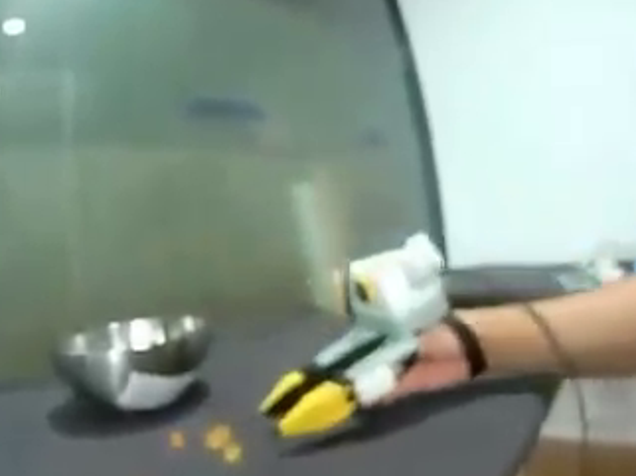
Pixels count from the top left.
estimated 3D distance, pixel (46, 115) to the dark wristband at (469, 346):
80.5 centimeters
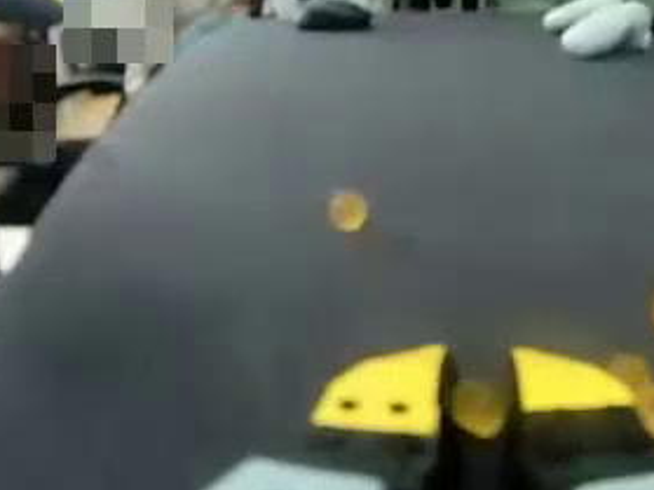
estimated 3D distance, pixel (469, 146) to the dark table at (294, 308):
14.3 centimeters
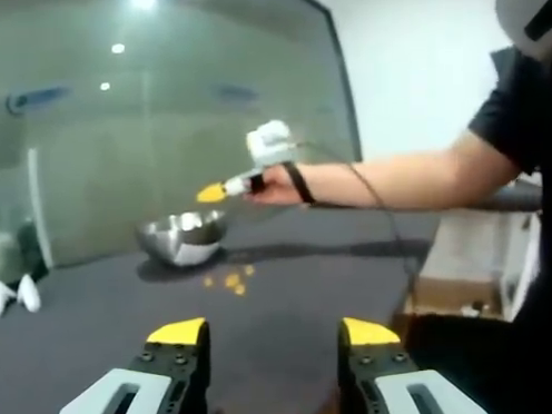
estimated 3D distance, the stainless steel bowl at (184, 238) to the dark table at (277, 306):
19.9 centimeters
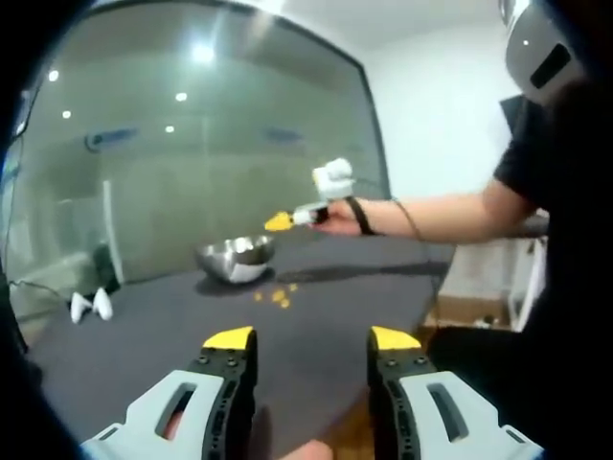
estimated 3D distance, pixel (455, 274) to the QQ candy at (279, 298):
153.4 centimeters
